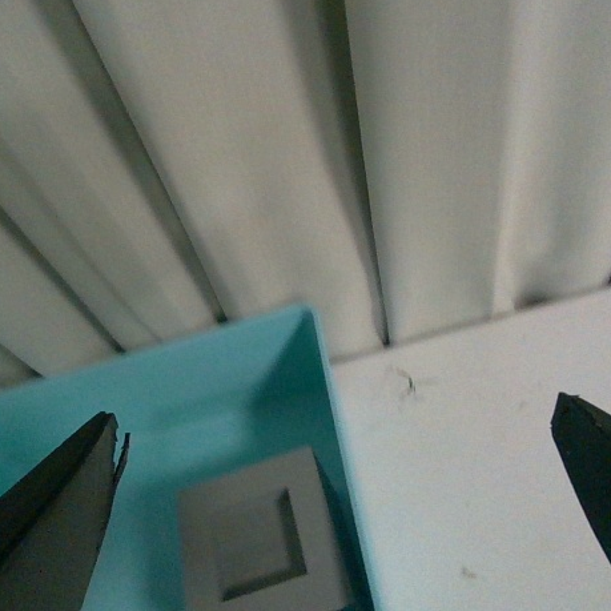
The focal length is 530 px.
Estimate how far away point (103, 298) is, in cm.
35.1
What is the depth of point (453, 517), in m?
0.35
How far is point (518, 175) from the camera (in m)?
0.32
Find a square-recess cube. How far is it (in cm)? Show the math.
Pixel: (260, 543)
Edge pixels: (184, 564), (333, 525)
Span in the image = √((333 − 184)² + (564 − 525)²) = 154 px
Real span ≈ 8.7 cm
Depth = focal length × real span / span in the image = 530 × 8.7 / 154 = 29.9 cm
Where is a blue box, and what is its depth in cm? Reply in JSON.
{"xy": [212, 404], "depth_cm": 43.9}
